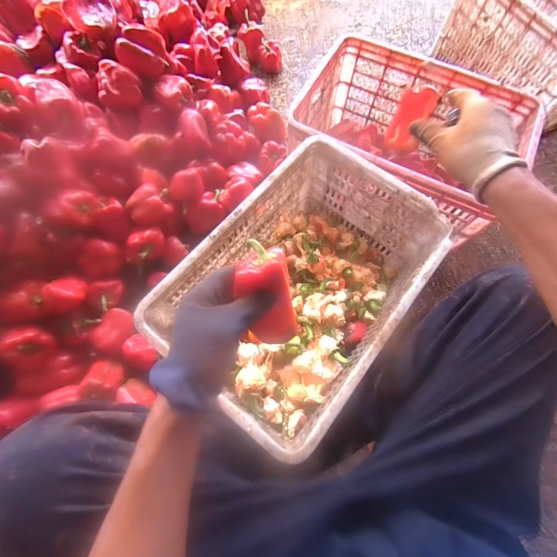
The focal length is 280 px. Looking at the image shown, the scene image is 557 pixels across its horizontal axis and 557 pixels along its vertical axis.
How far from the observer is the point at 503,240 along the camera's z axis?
1.102 ft

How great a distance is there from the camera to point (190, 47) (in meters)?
0.848

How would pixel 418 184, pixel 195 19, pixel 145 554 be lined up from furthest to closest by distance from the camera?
pixel 195 19
pixel 418 184
pixel 145 554

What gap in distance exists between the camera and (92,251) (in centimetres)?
67.0

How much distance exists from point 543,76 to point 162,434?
43.47 inches

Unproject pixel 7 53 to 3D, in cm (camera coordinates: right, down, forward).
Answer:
(-68.9, -57.1, 70.7)

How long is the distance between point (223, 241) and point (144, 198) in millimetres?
294

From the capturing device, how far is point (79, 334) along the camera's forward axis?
0.670 m

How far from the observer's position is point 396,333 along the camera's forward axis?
0.466m

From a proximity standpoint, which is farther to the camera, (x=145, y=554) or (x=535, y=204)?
(x=535, y=204)

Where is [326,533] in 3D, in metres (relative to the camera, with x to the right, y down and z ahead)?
(0.054, 0.287, 0.313)

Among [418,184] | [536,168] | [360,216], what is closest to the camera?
[418,184]

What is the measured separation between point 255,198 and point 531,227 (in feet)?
1.318

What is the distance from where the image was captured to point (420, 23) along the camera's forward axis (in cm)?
102.1

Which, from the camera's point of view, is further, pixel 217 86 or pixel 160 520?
pixel 217 86

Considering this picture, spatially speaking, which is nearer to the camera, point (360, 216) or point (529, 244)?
point (529, 244)

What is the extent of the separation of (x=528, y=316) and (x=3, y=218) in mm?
932

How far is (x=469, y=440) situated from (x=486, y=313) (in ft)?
0.522

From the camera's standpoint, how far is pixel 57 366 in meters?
0.656

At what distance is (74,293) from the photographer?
2.083ft

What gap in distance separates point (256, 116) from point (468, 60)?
2.191ft

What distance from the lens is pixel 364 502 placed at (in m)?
0.323

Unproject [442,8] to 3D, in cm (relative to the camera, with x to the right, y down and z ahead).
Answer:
(60.3, -99.3, 102.2)
